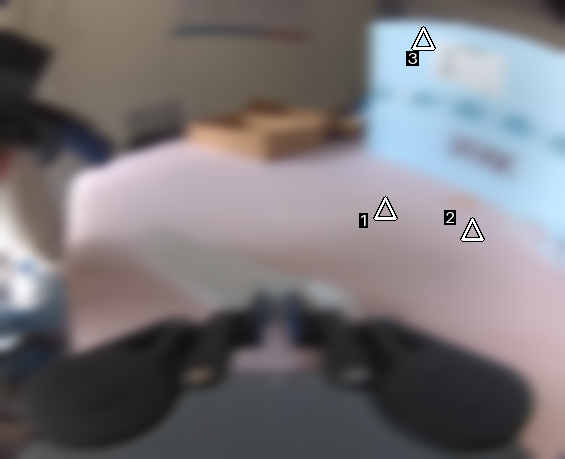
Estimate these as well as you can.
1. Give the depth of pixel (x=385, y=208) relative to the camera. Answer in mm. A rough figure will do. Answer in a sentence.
Looking through the camera, pixel (x=385, y=208) is about 289 millimeters away.
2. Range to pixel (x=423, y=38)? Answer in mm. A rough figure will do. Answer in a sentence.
Relative to the camera, pixel (x=423, y=38) sits at a depth of 289 millimeters.
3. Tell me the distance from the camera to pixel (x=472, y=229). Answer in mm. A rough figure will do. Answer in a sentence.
From where the picture was taken, pixel (x=472, y=229) is about 248 millimeters away.
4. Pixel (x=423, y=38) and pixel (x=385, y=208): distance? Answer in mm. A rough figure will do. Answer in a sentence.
distance from pixel (x=423, y=38) to pixel (x=385, y=208) is roughly 317 millimeters
